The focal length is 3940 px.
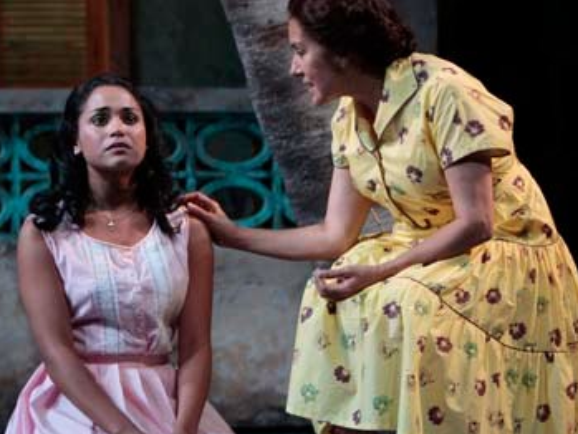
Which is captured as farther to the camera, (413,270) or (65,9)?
(65,9)

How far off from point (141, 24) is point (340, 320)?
780cm

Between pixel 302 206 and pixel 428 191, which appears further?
pixel 302 206

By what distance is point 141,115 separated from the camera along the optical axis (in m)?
10.3

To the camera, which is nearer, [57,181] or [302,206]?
[57,181]

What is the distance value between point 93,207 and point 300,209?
7.10 ft

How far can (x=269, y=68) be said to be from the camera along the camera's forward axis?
40.8ft

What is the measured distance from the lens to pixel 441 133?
9615 millimetres

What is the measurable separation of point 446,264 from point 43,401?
119 cm

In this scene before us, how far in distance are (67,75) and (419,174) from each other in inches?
314

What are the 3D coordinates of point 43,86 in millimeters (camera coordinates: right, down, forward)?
(-1092, -579, 17549)

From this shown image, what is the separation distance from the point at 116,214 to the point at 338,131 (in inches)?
25.0

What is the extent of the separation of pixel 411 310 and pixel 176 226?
113 centimetres

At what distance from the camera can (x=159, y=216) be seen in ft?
34.2

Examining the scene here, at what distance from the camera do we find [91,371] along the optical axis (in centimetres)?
1011

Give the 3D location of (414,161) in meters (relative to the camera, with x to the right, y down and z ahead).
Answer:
(0.31, -0.14, 9.75)

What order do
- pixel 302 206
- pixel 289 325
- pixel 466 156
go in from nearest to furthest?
pixel 466 156
pixel 302 206
pixel 289 325

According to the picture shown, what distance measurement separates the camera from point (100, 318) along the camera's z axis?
10.2m

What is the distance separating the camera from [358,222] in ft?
34.3

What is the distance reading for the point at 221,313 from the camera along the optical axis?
15.8 m

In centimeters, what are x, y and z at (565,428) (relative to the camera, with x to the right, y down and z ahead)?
(69, 53, 985)

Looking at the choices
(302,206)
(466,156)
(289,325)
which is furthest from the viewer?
(289,325)

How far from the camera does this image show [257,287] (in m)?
15.9
